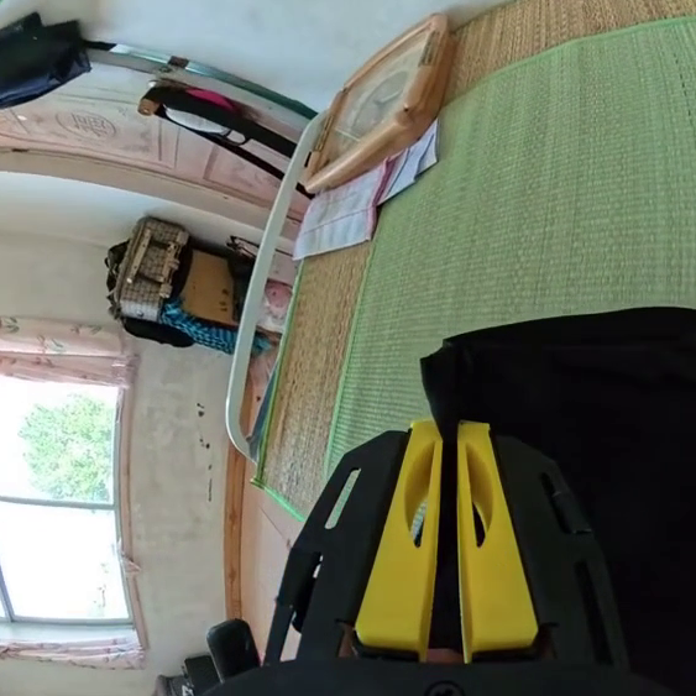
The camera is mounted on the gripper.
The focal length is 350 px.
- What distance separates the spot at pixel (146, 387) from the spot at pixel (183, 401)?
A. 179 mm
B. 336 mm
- B.
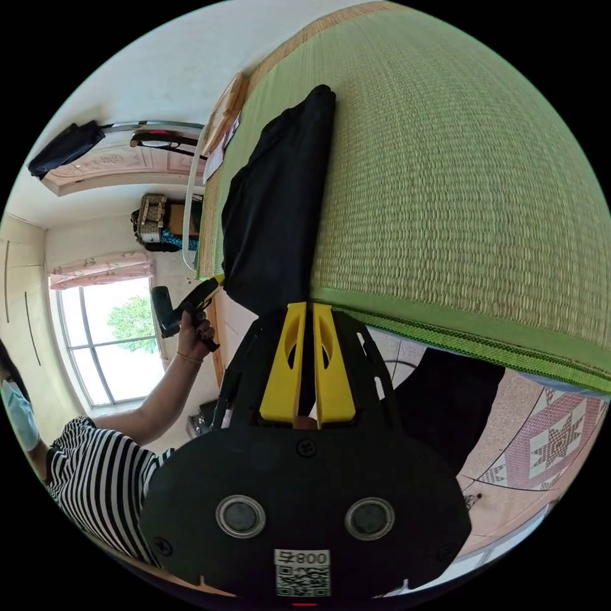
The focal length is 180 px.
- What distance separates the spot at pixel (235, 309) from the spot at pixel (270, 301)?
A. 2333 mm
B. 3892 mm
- A.
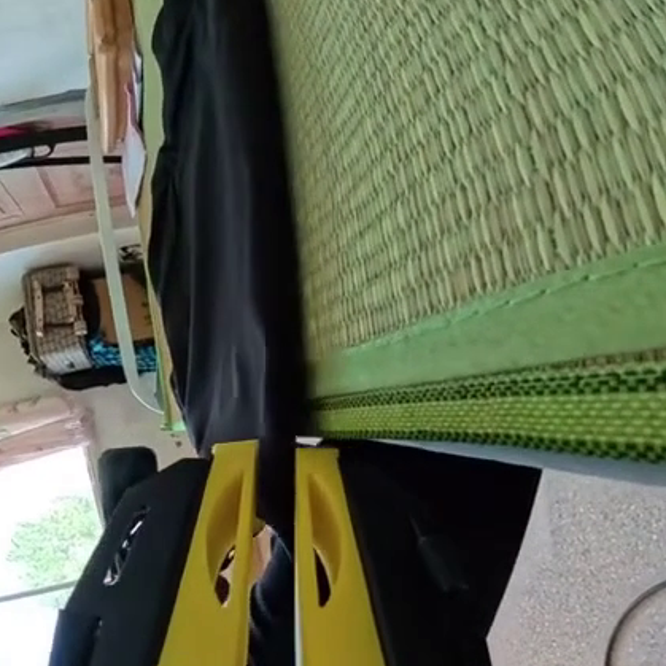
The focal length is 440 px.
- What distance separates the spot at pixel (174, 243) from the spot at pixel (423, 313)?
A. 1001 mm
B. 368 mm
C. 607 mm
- B.
